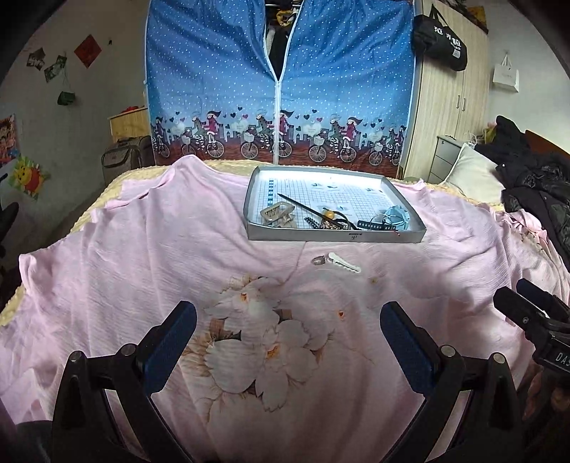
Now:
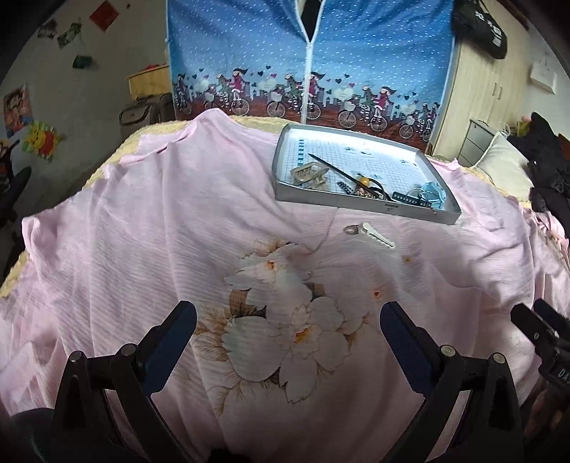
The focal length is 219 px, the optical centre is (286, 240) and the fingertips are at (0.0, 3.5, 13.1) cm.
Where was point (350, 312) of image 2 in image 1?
[316, 331]
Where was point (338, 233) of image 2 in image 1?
[306, 264]
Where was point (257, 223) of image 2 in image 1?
[232, 261]
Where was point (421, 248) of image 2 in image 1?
[387, 269]
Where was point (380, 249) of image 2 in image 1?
[345, 274]
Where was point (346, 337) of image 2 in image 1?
[313, 352]
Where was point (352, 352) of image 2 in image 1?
[320, 365]
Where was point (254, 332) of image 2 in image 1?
[231, 352]
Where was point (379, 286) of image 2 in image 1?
[343, 307]
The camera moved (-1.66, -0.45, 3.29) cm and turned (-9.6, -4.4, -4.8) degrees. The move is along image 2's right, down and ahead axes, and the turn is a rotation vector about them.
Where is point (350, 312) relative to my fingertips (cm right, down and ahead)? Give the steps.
Same point in image 1: (316, 331)
Lens distortion: too large to triangulate
Depth ≈ 17.3 cm
Right of the camera ≈ 5.4 cm
Down from the camera ≈ 6.1 cm
Offset = (right, down, depth) − fingertips = (5.4, 6.1, 17.3) − (0.0, 3.5, 13.1) = (5.4, 2.6, 4.2) cm
Would the fingertips close on that exact spot? no
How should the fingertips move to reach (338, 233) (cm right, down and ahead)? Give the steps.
Same point in image 1: (306, 264)
Lens distortion: small
Without the rotation = (306, 264) rotated by (9.6, 4.4, 4.8) degrees = (322, 230)
Disparity in x = 322 − 338 = -16 px
Pixels from centre = 322 − 286 = 36 px
Depth = (focal length × move right − pixels from centre × move ahead) / disparity = (219 × (-1.66) − 36 × 3.29) / (-16) = (-363.54 − 118.44) / (-16) = -481.98 / (-16) = 30.1 cm
Right of the camera ≈ 7.3 cm
Down from the camera ≈ -1.0 cm
Offset = (right, down, depth) − fingertips = (7.3, -1.0, 30.1) − (0.0, 3.5, 13.1) = (7.3, -4.5, 17.0) cm
Would the fingertips close on that exact spot? no
